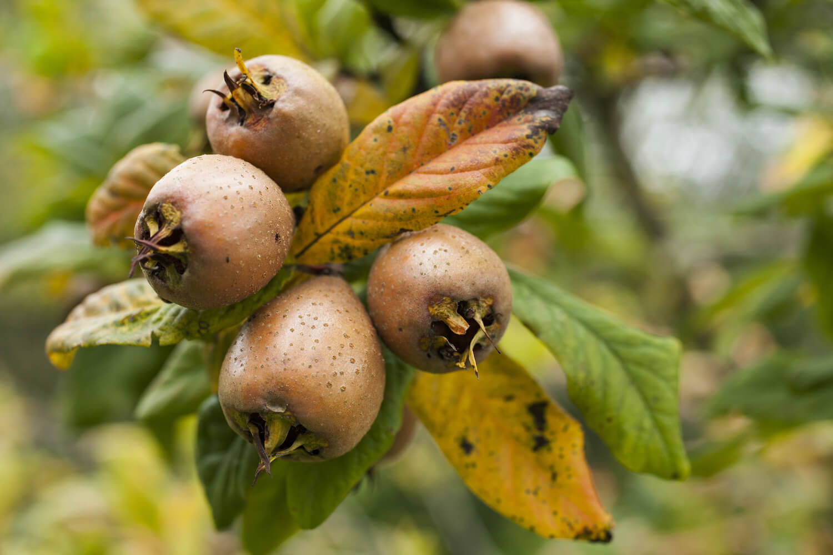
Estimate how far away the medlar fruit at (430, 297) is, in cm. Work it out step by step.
Endpoints: (439, 223), (439, 373)
Physical size ~ 3.2 cm
Size in the image = 373 - 223 = 150 px
Focal length ~ 1690 px
Distance = focal length * physical size / size in the image = 1690 * 3.2 / 150 = 36.1 cm
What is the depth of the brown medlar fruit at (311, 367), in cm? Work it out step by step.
Endpoints: (313, 276), (312, 460)
Physical size ~ 3.9 cm
Size in the image = sqrt((313 - 312)**2 + (460 - 276)**2) = 184 px
Distance = focal length * physical size / size in the image = 1690 * 3.9 / 184 = 35.8 cm
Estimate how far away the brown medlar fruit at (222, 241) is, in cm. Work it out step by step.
Endpoints: (134, 232), (293, 232)
Physical size ~ 3.3 cm
Size in the image = 293 - 134 = 159 px
Distance = focal length * physical size / size in the image = 1690 * 3.3 / 159 = 35.1 cm
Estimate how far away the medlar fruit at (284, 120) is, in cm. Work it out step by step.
Endpoints: (207, 90), (336, 162)
Physical size ~ 3.2 cm
Size in the image = sqrt((336 - 207)**2 + (162 - 90)**2) = 148 px
Distance = focal length * physical size / size in the image = 1690 * 3.2 / 148 = 36.5 cm
